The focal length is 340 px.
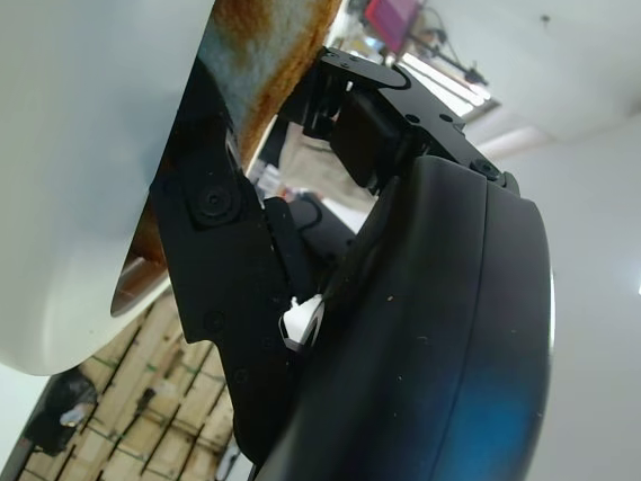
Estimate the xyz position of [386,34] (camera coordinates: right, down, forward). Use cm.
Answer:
(29.2, -90.8, 147.6)

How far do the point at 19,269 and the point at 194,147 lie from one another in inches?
1.76

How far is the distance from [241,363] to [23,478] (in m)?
3.714

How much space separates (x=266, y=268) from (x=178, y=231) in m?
0.021

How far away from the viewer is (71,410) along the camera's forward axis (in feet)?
8.174

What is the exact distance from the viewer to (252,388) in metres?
0.070

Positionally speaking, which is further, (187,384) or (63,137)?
(187,384)

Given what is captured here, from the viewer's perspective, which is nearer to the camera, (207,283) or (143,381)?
(207,283)

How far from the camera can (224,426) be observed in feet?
9.817

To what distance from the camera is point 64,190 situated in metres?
0.062

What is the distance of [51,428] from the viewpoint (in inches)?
97.31

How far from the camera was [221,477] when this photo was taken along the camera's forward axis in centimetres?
294.7

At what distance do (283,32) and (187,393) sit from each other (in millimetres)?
3301

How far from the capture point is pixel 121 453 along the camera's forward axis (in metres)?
2.643

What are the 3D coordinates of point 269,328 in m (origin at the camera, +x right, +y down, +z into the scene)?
(-0.011, 0.019, 0.072)

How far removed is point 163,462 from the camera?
275.9 centimetres

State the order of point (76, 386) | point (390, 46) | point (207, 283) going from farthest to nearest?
point (76, 386) → point (390, 46) → point (207, 283)

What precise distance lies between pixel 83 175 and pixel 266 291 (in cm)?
4.2

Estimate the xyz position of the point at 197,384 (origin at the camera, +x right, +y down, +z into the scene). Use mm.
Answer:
(-1060, 1242, 2913)

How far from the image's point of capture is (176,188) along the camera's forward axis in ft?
0.243

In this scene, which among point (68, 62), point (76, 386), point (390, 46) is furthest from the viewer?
point (76, 386)

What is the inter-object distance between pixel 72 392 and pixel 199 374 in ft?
3.054

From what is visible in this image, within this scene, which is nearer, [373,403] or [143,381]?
[373,403]
